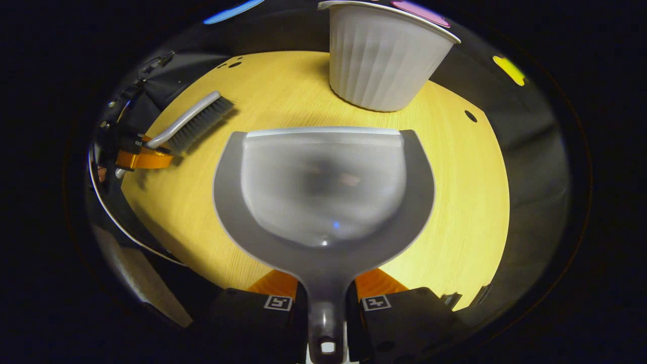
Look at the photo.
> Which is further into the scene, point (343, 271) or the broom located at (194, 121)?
The broom located at (194, 121)
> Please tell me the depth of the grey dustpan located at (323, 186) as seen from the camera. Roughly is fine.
16 centimetres
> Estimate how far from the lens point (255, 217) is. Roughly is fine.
15 centimetres
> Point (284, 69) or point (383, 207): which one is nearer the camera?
Point (383, 207)
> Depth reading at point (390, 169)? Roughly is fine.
16 centimetres
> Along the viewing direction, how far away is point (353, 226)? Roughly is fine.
15 centimetres
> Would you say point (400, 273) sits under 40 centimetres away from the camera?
Yep
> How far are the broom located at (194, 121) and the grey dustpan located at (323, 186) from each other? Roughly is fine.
26 centimetres
